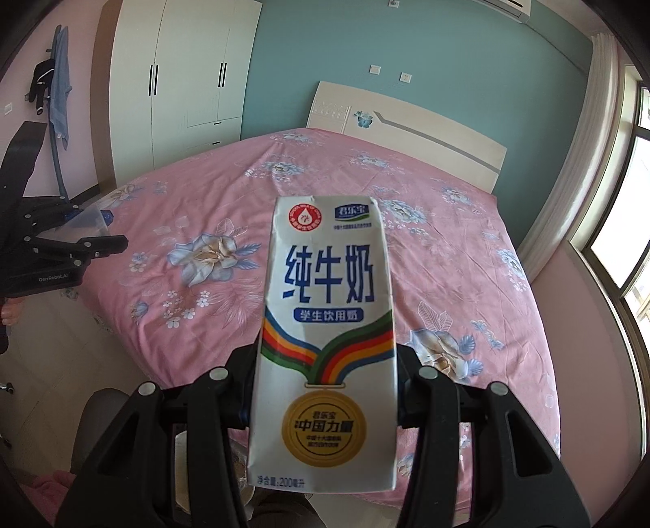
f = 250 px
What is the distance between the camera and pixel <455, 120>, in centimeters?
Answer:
About 161.9cm
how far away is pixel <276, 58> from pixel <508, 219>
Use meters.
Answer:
About 2.764m
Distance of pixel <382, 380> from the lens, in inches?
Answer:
About 2.9in
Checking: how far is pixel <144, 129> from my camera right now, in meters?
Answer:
About 1.401m
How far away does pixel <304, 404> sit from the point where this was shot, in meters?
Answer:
About 0.071m
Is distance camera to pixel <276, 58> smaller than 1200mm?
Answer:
No
